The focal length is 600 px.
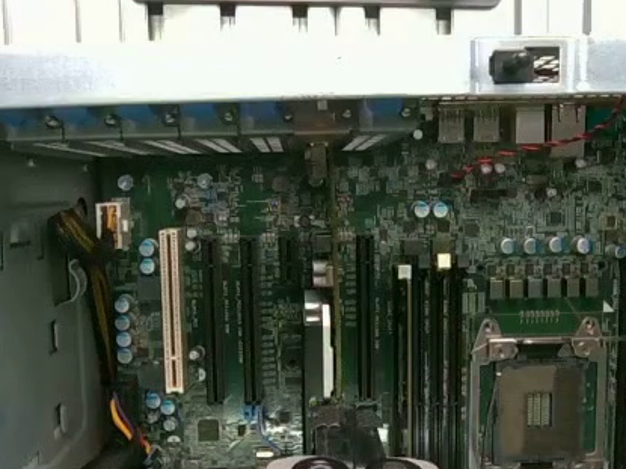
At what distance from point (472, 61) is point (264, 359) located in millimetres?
207

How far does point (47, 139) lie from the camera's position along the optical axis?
0.206 metres

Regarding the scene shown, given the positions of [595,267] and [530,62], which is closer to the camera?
[530,62]

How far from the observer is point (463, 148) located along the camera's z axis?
12.40 inches

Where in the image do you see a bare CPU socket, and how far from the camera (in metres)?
(536,403), 0.325 metres

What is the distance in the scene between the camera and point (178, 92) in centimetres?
16.3

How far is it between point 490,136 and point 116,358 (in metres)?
0.228

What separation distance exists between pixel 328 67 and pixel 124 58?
0.182 feet

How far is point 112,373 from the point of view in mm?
315

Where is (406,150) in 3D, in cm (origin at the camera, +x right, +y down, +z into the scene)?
(4.9, -4.5, 31.6)

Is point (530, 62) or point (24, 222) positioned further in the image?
point (24, 222)

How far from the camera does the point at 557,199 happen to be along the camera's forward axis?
31.9 cm

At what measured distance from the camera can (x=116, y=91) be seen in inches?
6.38

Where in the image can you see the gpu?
(316,341)

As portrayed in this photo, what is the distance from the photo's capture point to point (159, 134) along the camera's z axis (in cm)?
20.6

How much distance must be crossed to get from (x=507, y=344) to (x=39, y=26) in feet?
1.007

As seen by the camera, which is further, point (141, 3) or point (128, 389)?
point (141, 3)

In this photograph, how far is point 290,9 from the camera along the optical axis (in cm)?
32.8

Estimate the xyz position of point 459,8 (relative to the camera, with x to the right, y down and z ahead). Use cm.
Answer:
(8.1, -12.6, 33.1)
